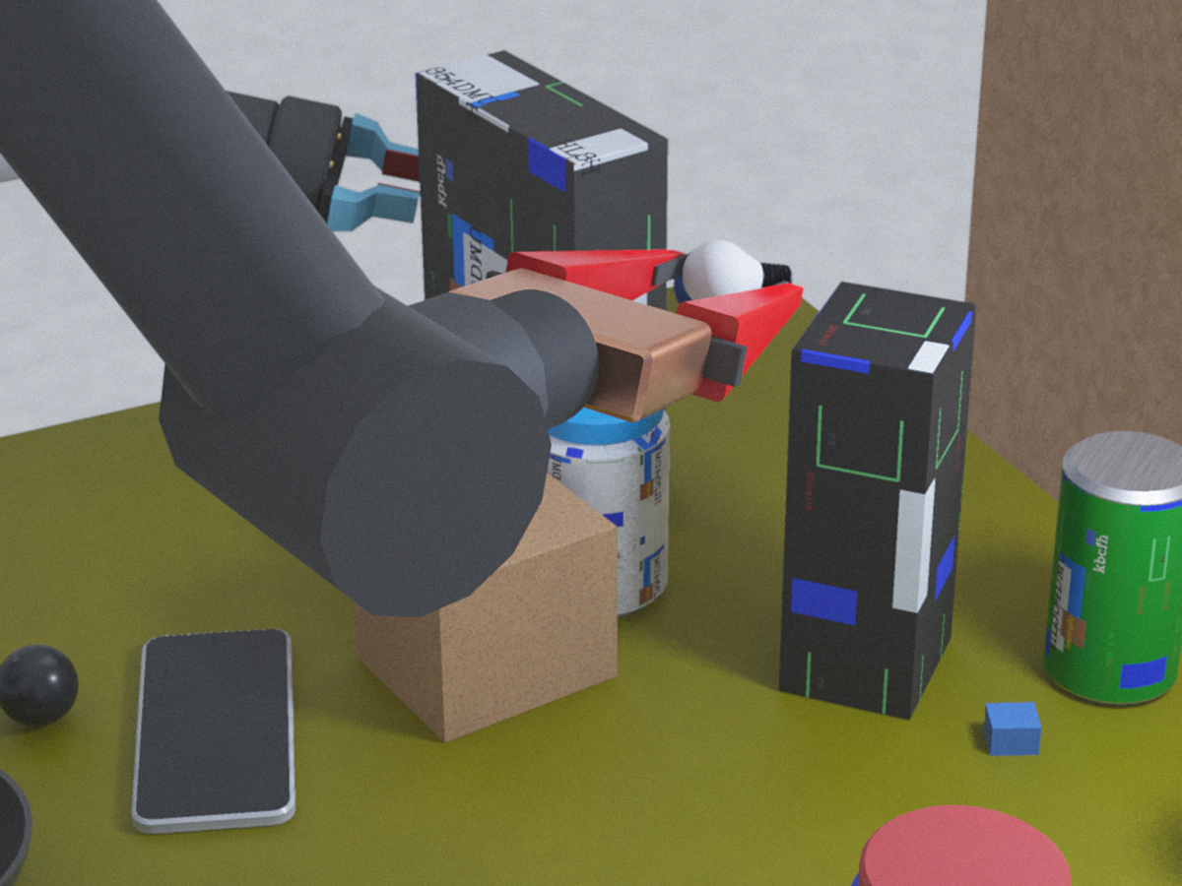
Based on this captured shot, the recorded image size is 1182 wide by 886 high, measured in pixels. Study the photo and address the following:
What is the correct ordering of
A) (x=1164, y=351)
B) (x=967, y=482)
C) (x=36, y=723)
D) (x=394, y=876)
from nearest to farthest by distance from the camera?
(x=394, y=876) < (x=36, y=723) < (x=967, y=482) < (x=1164, y=351)

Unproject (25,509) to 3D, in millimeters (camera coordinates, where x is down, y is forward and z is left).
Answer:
(37, 1440, 313)

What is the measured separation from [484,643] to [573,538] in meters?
0.065

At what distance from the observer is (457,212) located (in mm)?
1458

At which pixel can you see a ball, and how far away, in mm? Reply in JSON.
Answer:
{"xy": [37, 685], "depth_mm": 1240}

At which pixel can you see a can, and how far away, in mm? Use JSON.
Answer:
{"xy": [1117, 570], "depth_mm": 1231}

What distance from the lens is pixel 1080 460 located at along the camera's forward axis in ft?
4.066

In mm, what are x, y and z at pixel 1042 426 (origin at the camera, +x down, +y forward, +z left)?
(-11, 1755, -304)

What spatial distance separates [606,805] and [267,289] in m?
0.517

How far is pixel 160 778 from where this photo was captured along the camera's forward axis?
3.982 feet

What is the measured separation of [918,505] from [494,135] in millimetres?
342

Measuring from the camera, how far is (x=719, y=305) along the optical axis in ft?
3.121

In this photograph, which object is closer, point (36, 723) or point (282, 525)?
point (282, 525)

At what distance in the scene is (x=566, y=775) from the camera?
122.8 cm

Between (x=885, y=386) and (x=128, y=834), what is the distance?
1.316ft

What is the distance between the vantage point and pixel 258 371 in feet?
2.464

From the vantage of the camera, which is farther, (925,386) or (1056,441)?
(1056,441)

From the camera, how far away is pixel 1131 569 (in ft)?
4.035

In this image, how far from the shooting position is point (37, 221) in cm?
354.4
